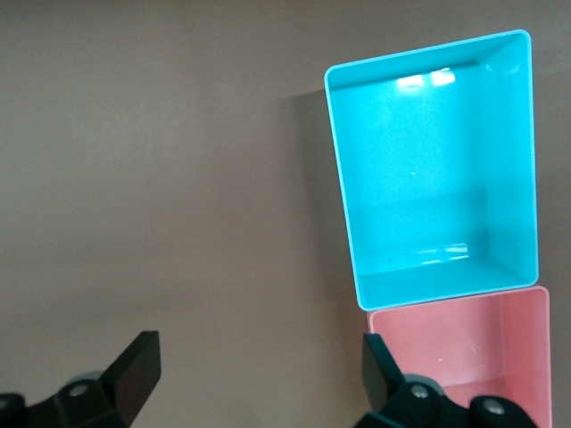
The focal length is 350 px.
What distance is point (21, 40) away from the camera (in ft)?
1.658

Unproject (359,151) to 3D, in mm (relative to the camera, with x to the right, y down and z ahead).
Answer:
(110, -98, 526)

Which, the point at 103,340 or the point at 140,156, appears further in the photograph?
the point at 103,340

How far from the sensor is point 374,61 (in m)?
0.406

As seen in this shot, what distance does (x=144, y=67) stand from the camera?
0.508m

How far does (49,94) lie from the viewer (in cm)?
52.0

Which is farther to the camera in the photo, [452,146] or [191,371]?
[191,371]

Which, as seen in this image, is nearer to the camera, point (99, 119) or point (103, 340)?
point (99, 119)

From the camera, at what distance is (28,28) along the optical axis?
50.2 cm

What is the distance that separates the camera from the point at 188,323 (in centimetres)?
59.1

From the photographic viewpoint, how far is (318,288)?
22.52 inches

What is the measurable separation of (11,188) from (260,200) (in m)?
0.404

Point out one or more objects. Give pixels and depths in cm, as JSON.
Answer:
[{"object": "blue bin", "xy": [428, 286], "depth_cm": 49.3}, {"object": "pink bin", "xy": [460, 358], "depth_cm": 59.1}]

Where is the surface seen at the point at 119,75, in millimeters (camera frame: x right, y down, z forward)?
(-250, -209, 511)

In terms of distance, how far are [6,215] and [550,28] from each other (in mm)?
875

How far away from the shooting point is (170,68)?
50.7cm

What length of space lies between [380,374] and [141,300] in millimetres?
553

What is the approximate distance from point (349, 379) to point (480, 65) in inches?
21.45
